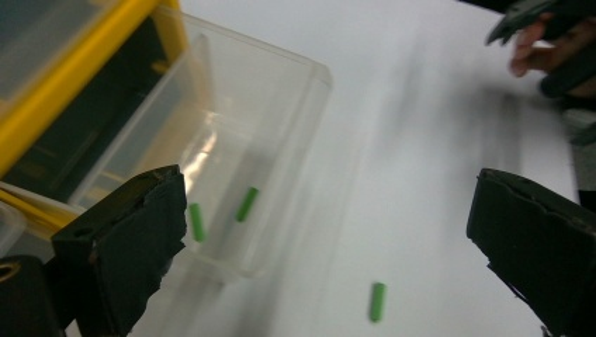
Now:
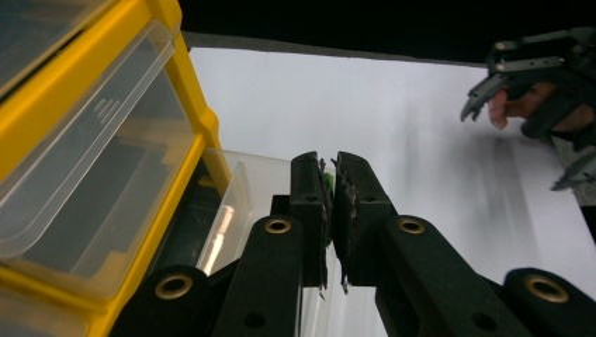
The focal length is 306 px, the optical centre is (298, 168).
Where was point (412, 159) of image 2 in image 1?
[410, 97]
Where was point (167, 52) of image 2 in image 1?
out of view
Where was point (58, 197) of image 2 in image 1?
out of view
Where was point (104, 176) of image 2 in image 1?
out of view
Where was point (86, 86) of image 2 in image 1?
out of view
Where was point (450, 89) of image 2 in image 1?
[468, 31]
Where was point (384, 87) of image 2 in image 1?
[395, 13]
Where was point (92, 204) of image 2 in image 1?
out of view
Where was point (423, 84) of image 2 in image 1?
[440, 20]
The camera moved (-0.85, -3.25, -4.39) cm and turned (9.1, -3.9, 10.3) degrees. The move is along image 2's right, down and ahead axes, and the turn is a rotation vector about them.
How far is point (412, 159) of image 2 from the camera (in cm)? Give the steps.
In image 1: (410, 97)
Lens distortion: small
With the camera's turn undone = (410, 97) rotated by (-9.1, 3.9, -10.3) degrees = (420, 125)
Parallax in y = 125 - 159 = -34 px
Pixels from centre = 125 - 168 = -43 px
Depth = (focal length · move down - pixels from centre · move ahead) / parallax = (306 · (-3.25) - (-43) · (-4.39)) / (-34) = (-994.5 - 188.77) / (-34) = -1183.27 / (-34) = 34.8 cm
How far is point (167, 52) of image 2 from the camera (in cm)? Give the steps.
In image 1: out of view, so can't triangulate
Depth ≈ 14.9 cm
